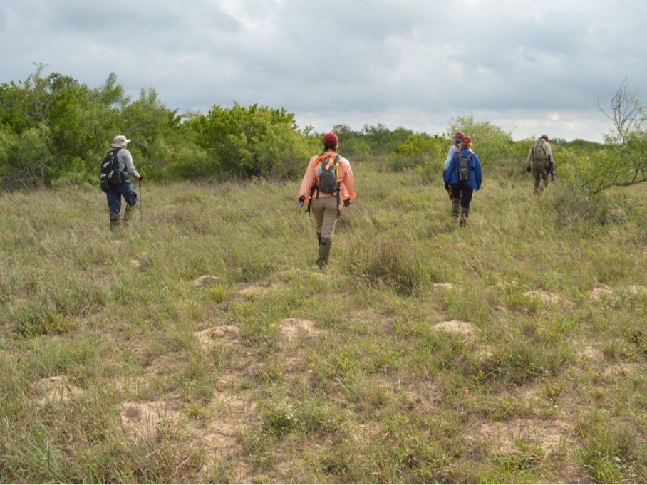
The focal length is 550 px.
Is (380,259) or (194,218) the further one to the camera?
(194,218)

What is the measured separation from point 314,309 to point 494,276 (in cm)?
218

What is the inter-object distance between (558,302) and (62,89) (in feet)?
55.2

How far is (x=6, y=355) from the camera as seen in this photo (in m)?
4.68

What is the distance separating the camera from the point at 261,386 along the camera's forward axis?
4.17 metres

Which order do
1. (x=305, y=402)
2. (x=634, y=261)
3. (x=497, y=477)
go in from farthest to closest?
(x=634, y=261) → (x=305, y=402) → (x=497, y=477)

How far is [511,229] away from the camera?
853cm

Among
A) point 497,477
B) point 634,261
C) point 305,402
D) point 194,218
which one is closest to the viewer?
point 497,477

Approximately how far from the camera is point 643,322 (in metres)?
4.93

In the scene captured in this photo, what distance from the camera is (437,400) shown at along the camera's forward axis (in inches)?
153

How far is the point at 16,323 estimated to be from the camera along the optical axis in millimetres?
5434

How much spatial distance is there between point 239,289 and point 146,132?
48.7ft

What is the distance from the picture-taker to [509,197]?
38.8ft

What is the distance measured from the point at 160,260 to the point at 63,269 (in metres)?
1.17

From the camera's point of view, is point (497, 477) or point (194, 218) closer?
point (497, 477)

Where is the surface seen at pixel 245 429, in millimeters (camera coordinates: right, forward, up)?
(-499, 3536, -1199)

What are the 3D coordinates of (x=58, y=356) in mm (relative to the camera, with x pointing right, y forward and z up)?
(-2145, 4496, -922)

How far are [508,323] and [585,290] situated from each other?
1.55 m

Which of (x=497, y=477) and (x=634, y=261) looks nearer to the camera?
(x=497, y=477)

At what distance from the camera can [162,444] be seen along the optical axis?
324 cm

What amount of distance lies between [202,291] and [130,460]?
3.16m

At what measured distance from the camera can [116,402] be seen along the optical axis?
3926 mm

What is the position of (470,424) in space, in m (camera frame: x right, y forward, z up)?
(0.96, 3.58, -1.19)
